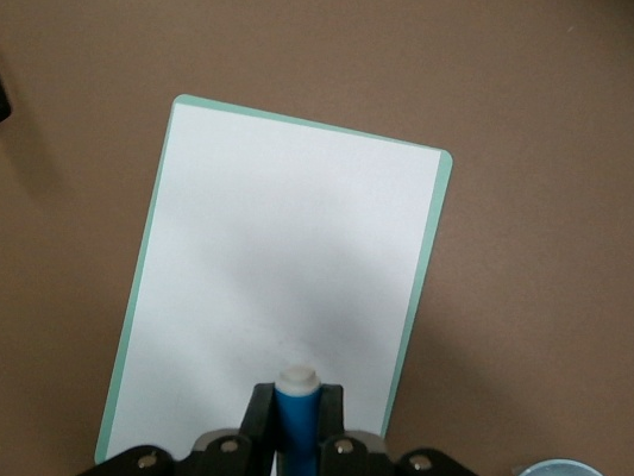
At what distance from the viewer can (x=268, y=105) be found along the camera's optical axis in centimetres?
36.0

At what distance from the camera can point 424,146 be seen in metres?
0.34

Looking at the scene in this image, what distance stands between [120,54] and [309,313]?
25.9cm

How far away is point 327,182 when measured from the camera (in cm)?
35.1

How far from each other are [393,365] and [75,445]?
270mm

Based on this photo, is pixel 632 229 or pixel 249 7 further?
pixel 249 7

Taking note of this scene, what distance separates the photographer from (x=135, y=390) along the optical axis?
371mm

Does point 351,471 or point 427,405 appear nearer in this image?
point 351,471

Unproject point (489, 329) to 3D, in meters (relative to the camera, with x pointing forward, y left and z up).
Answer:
(0.334, -0.127, -0.067)

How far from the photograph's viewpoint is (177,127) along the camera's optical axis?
36.9 cm

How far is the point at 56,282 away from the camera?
0.38m

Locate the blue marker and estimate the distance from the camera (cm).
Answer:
(297, 436), 14.7 cm

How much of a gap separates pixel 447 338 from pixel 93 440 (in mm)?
298

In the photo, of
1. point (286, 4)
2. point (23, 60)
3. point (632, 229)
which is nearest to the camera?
point (632, 229)

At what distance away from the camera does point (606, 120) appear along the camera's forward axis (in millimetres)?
325

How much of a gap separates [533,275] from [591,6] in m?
0.20

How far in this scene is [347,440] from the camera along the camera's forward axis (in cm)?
11.8

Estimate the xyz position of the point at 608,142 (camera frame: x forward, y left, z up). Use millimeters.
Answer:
(325, -210, 69)
